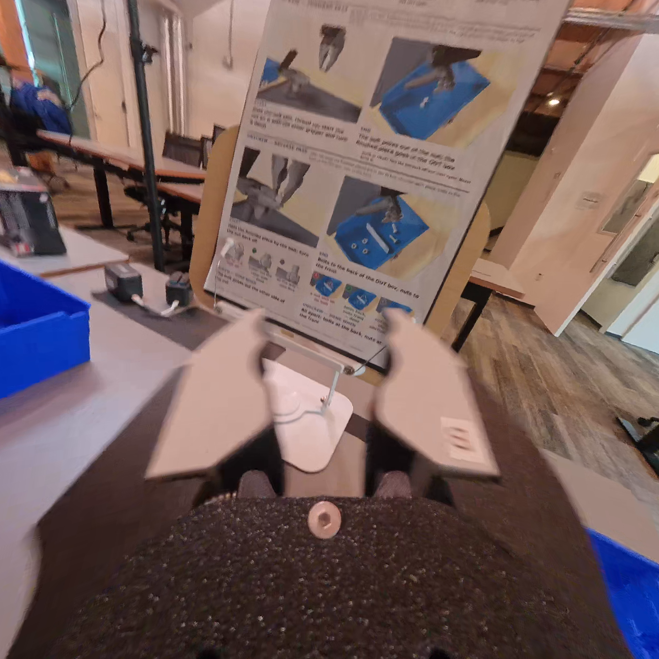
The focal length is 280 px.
From the lens, the point at (611, 229) is about 3.053 m away.
For the point at (150, 302) versus the point at (168, 84), the deeper object is the point at (168, 84).
Relative to the camera, the point at (192, 392) sits at a depth of 0.080 m.
Out of the point at (115, 231) and the point at (319, 164), the one further from the camera is the point at (115, 231).
As the crow flies, the point at (150, 302) to the point at (115, 231) is 2.965 m.
